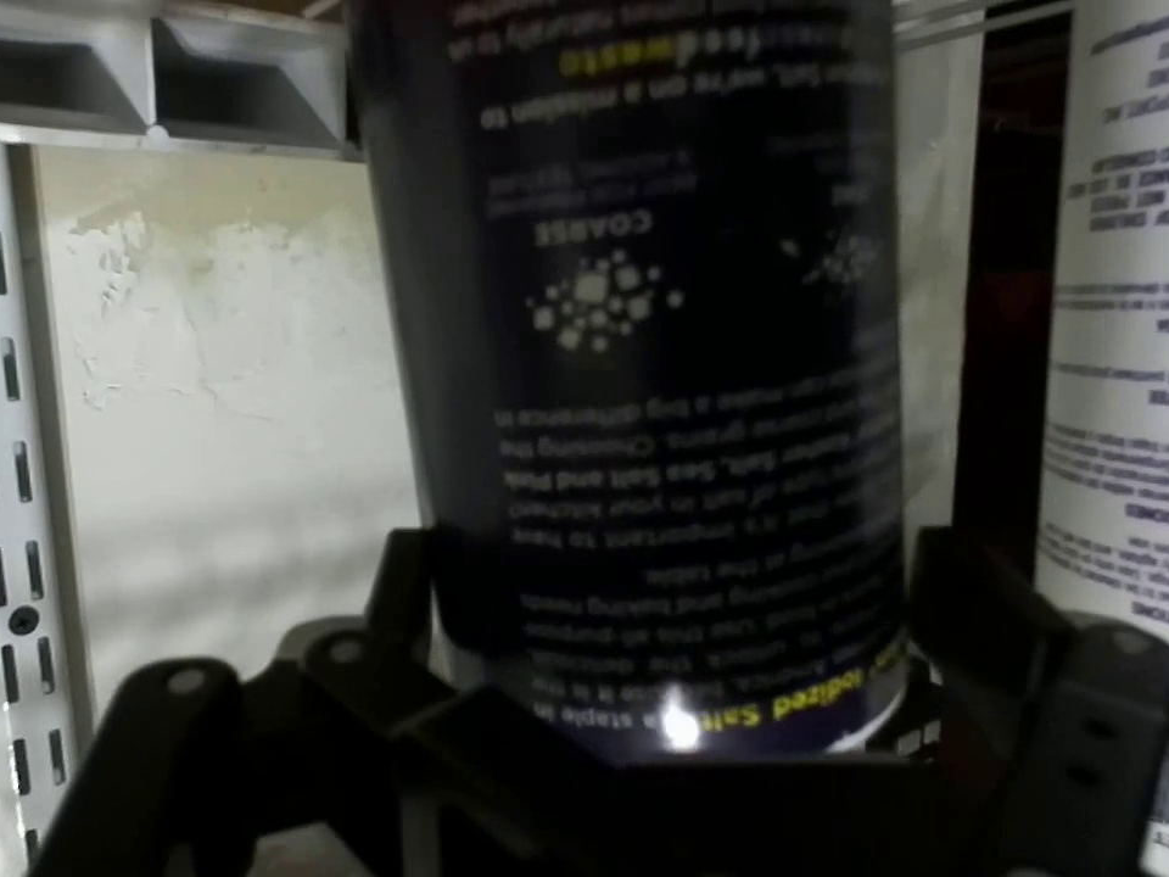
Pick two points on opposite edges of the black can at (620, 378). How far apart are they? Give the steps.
True size ≈ 7.1 cm
Endpoints: (404, 382), (898, 373)
Size in the image = √((898 − 404)² + (382 − 373)²) = 494 px
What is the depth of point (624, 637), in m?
0.12
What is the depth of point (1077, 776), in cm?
8.2
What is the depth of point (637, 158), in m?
0.11
